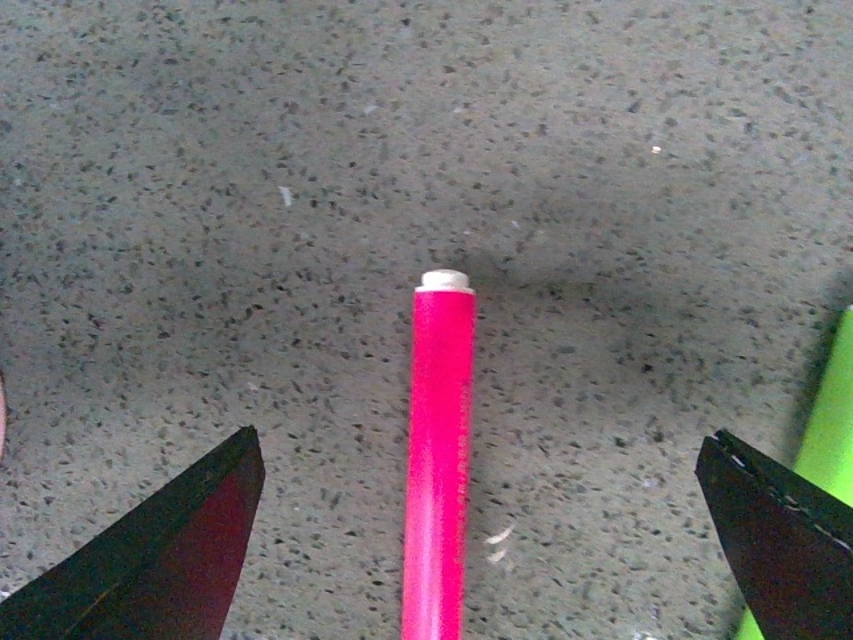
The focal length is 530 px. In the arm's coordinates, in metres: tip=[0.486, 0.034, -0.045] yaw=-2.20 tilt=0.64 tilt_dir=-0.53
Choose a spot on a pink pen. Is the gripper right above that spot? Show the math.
Pink pen: at (445, 303)
Spot straight below the gripper: (467, 430)
Offset right in the image ≈ -0.006 m
Offset up in the image ≈ 0.032 m
Image right, in the arm's axes = (cos(yaw), sin(yaw)) = (cos(-2.20), sin(-2.20)) = (-0.589, -0.808)
Image up, in the arm's axes = (-sin(yaw), cos(yaw)) = (0.808, -0.589)
Move = offset right * image right + offset up * image up = -0.006 * (-0.589, -0.808) + 0.032 * (0.808, -0.589) = (0.029, -0.014) m
Goal = tip + move = (0.486, 0.034) + (0.029, -0.014) = (0.515, 0.020) m
Distance to move = sqrt(0.029^2 + (-0.014)^2) = 0.032 m
Lined up (within 0.02 m)? 0.032 >= 0.02, so no
